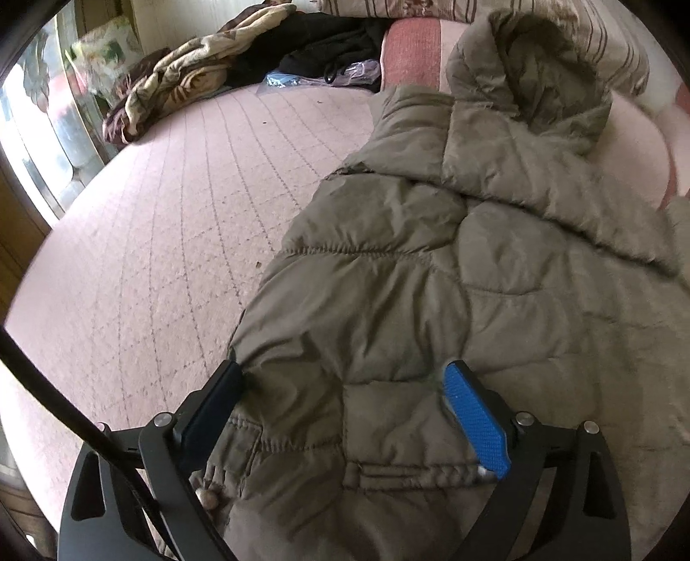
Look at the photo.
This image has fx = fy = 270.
**Question:** In this picture, how far from the camera is the spot at (550, 385)?
**Answer:** Approximately 8.9 centimetres.

**Question:** which one closer to camera, the spot at (422, 199) or the spot at (169, 158)?
**Answer:** The spot at (422, 199) is closer to the camera.

**Question:** quick q: the spot at (534, 249) farther from cam than the spot at (151, 171)? True or false?
**Answer:** false

**Question:** camera to the spot at (330, 477) distance pls
**Answer:** The spot at (330, 477) sits about 7.9 centimetres away.

**Question:** Measure how far the spot at (422, 199) and the spot at (550, 385) are from each other.
**Answer:** 12.8 centimetres

**Question:** dist the spot at (330, 477) to the spot at (151, 171)?
**Answer:** Around 41.1 centimetres, point to point.

**Question:** From the viewpoint of this shot, is the spot at (362, 132) under 20 centimetres away? True or false?
**Answer:** false

